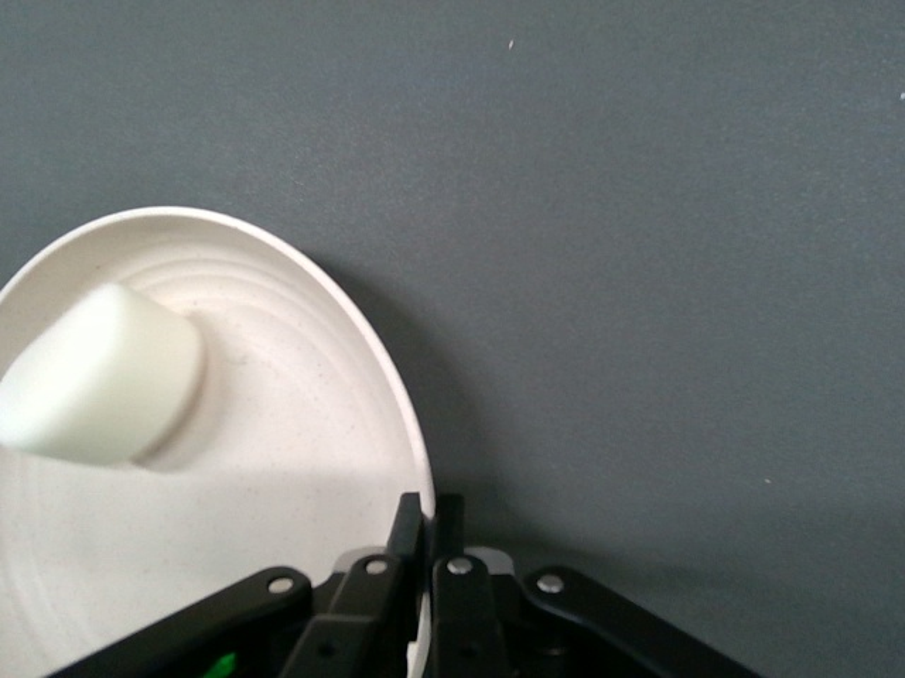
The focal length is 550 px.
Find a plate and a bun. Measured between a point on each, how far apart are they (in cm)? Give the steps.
Plate: at (283, 509), depth ≈ 18.3 cm
Bun: at (98, 375), depth ≈ 16.9 cm
Offset across the image ≈ 7.1 cm
Depth offset = 18.3 - 16.9 = 1.4 cm
Straight-line distance = √(offset across the image² + depth offset²) = √(7.1² + 1.4²) = 7.2 cm
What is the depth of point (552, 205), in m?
0.165
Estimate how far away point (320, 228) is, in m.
0.184
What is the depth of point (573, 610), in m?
0.102
